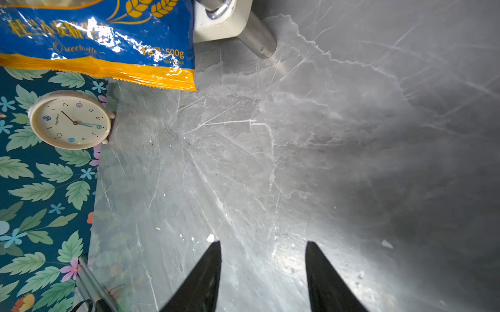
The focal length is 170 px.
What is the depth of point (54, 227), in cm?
47.2
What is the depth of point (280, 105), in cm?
17.1
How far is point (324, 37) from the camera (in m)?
0.153
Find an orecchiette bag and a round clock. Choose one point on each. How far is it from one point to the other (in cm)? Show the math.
Orecchiette bag: pixel (127, 40), depth ≈ 13.8 cm
Round clock: pixel (70, 120), depth ≈ 39.1 cm
Offset across the image ≈ 32.3 cm
Depth offset = 39.1 - 13.8 = 25.3 cm
Straight-line distance = √(offset across the image² + depth offset²) = √(32.3² + 25.3²) = 41.0 cm
